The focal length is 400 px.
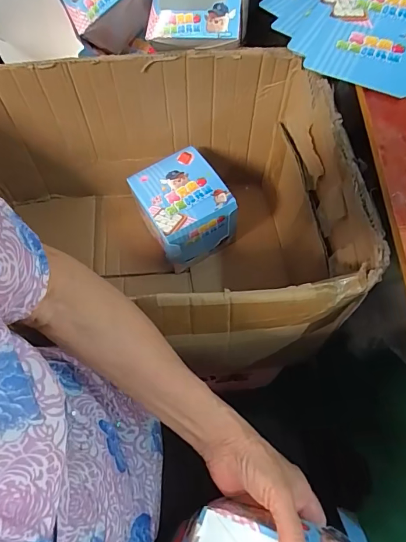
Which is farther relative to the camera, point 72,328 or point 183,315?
point 183,315

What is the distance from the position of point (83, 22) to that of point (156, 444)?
63.5 centimetres

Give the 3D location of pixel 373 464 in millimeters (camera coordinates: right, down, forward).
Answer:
(399, 450, 1000)

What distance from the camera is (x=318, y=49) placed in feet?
1.792

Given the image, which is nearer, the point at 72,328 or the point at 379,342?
the point at 72,328

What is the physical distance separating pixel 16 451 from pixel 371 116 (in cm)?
51.5

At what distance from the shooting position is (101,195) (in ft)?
2.940

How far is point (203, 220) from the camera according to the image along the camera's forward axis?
2.327 ft

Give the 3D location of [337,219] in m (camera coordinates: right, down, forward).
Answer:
(0.190, -0.076, 0.581)

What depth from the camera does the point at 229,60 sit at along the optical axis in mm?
643

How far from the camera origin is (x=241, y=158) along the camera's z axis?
0.843 meters

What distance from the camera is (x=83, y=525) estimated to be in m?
0.311

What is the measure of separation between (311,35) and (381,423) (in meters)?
0.861

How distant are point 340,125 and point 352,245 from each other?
164 millimetres

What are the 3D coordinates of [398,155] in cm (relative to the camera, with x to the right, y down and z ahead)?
(22.9, -13.8, 47.9)

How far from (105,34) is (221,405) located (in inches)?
25.69

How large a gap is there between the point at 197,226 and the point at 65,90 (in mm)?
325

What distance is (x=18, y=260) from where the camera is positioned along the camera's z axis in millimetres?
272

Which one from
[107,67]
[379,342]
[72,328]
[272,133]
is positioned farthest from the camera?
[379,342]

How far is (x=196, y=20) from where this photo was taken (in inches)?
22.75

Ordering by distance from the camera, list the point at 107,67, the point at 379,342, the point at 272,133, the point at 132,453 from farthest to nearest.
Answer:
the point at 379,342 > the point at 272,133 > the point at 107,67 > the point at 132,453

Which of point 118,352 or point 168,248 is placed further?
point 168,248

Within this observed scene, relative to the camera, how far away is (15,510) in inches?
9.22
